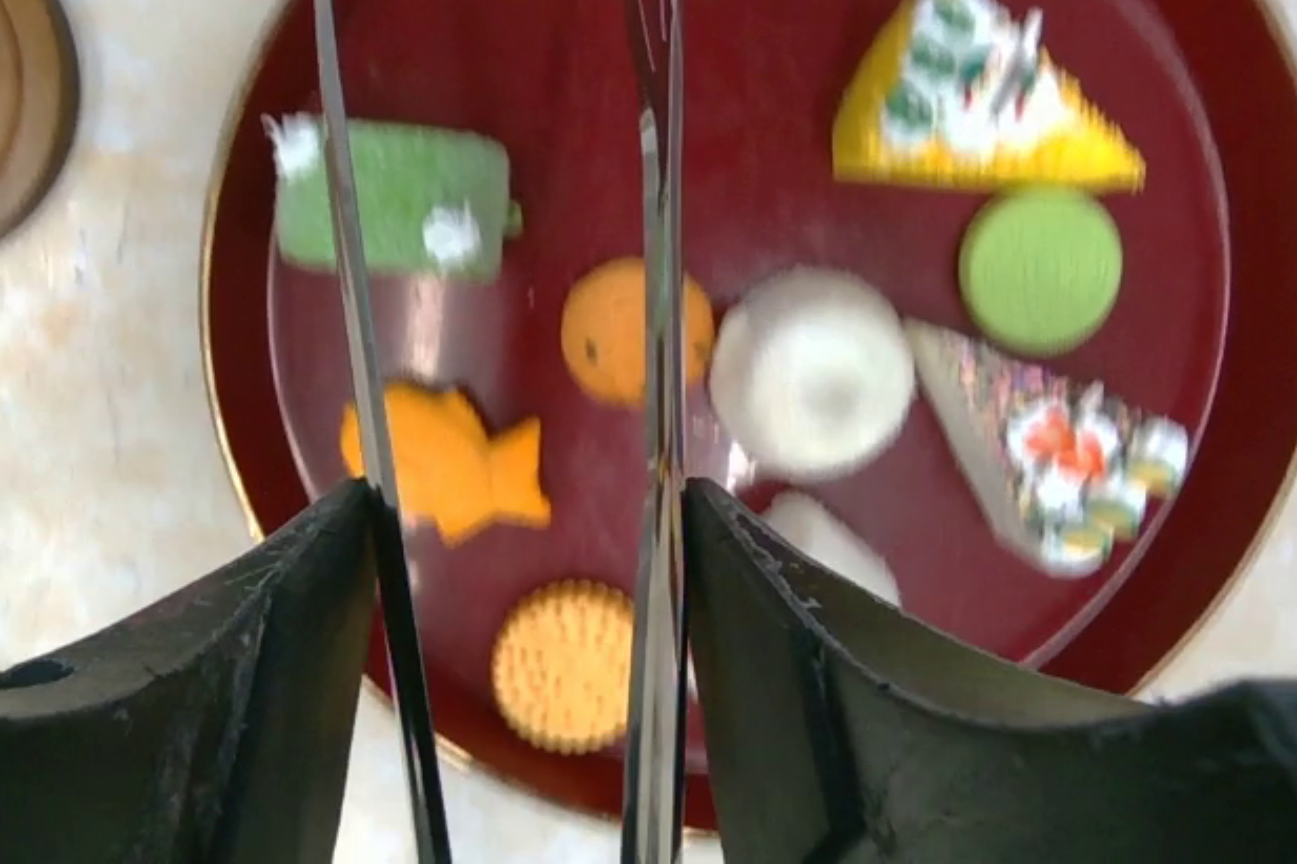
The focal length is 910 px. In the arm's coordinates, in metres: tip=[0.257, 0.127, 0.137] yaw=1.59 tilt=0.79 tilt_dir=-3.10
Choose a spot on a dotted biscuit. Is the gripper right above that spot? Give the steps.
Dotted biscuit: pixel (562, 654)
Going straight down, the gripper lands at: (545, 403)
Offset right in the picture ≈ 0.006 m
Offset up in the picture ≈ -0.074 m
Picture right, in the arm's axes = (cos(yaw), sin(yaw)) = (cos(1.59), sin(1.59)) = (-0.019, 1.000)
Picture up, in the arm's axes = (-sin(yaw), cos(yaw)) = (-1.000, -0.019)
Move = offset right × picture right + offset up × picture up = 0.006 × (-0.019, 1.000) + (-0.074) × (-1.000, -0.019) = (0.074, 0.007) m
Target = tip + move = (0.257, 0.127) + (0.074, 0.007) = (0.331, 0.134) m
Length of the move = √(0.074² + 0.007²) = 0.074 m
Lined up (within 0.02 m)? 0.074 ≥ 0.02, so no
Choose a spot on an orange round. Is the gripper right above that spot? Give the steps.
Orange round: pixel (606, 301)
Going straight down, the gripper lands at: (545, 403)
Offset right in the picture ≈ 0.018 m
Offset up in the picture ≈ 0.030 m
Picture right, in the arm's axes = (cos(yaw), sin(yaw)) = (cos(1.59), sin(1.59)) = (-0.019, 1.000)
Picture up, in the arm's axes = (-sin(yaw), cos(yaw)) = (-1.000, -0.019)
Move = offset right × picture right + offset up × picture up = 0.018 × (-0.019, 1.000) + 0.030 × (-1.000, -0.019) = (-0.030, 0.017) m
Target = tip + move = (0.257, 0.127) + (-0.030, 0.017) = (0.227, 0.144) m
Length of the move = √((-0.030)² + 0.017²) = 0.034 m
Lined up (within 0.02 m)? 0.034 ≥ 0.02, so no
